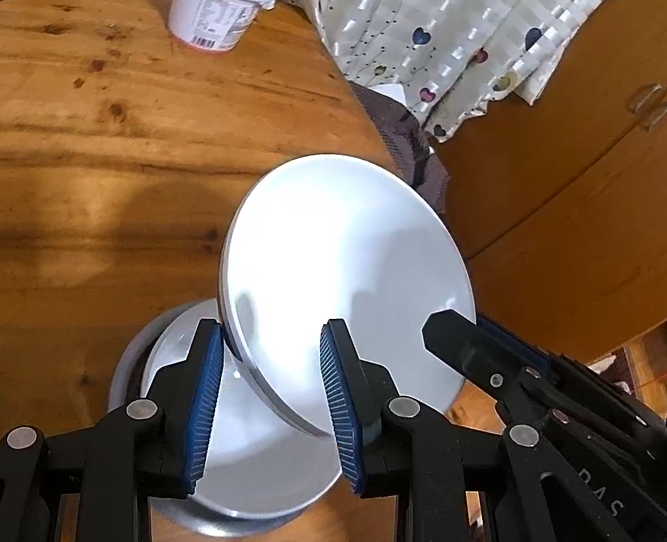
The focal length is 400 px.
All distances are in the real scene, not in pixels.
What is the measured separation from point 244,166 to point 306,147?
0.282ft

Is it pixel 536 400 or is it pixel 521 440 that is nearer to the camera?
pixel 521 440

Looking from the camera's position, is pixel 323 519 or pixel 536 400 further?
pixel 323 519

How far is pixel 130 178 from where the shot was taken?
26.1cm

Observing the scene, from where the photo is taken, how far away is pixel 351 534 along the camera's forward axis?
232mm

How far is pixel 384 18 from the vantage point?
2.492 feet

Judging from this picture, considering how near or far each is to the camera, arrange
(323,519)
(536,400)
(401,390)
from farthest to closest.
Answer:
(323,519)
(401,390)
(536,400)

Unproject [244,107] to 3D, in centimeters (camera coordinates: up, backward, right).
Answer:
(16.3, -37.2, -8.6)

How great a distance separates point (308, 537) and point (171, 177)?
0.903 ft

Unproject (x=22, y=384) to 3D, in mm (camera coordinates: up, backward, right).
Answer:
(-68, -163, -163)

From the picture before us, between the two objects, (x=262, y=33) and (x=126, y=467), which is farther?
(x=262, y=33)

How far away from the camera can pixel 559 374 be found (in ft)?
0.543

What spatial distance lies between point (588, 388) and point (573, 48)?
974 millimetres

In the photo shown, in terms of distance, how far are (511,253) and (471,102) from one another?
400 millimetres

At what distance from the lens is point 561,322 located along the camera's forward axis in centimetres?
90.6

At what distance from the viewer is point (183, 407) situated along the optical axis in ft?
0.263

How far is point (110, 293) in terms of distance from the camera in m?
0.218

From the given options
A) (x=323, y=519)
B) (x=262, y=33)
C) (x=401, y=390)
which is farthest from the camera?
(x=262, y=33)

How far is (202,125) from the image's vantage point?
1.077 feet

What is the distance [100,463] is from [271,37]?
55.7 centimetres

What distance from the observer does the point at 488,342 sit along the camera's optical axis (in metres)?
0.146

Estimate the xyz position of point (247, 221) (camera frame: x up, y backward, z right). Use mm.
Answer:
(17, -132, -29)

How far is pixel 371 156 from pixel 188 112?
21.9cm
